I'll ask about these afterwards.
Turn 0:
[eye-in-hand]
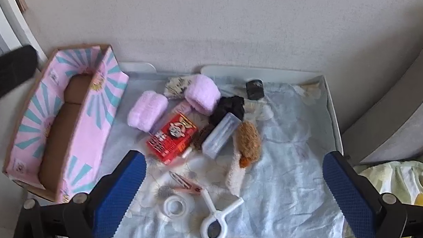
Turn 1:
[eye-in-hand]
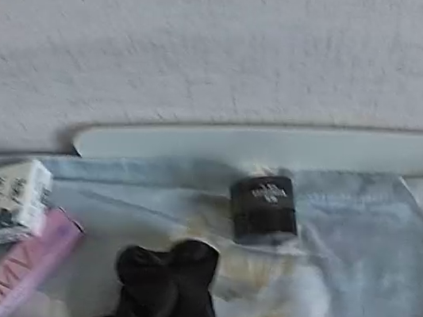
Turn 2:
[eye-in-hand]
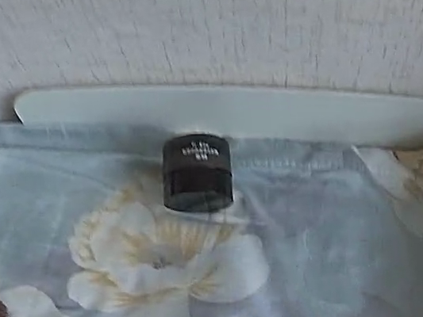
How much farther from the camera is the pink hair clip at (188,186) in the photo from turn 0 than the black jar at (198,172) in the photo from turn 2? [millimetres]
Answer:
77
